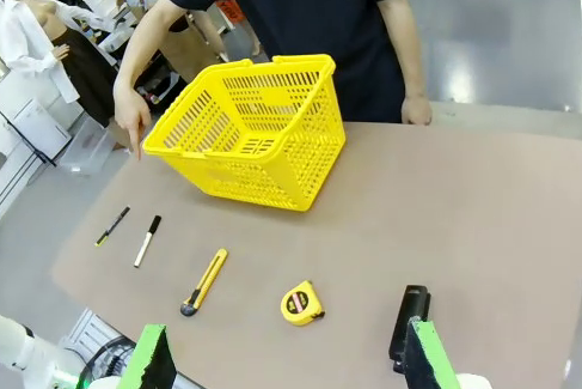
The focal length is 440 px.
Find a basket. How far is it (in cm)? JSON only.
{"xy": [252, 132], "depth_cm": 100.4}
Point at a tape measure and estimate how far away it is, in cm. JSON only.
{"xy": [300, 305], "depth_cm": 65.2}
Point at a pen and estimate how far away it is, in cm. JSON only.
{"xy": [124, 212], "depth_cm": 107.1}
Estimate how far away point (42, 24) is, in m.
2.233
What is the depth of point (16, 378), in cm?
215.6
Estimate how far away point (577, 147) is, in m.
0.611
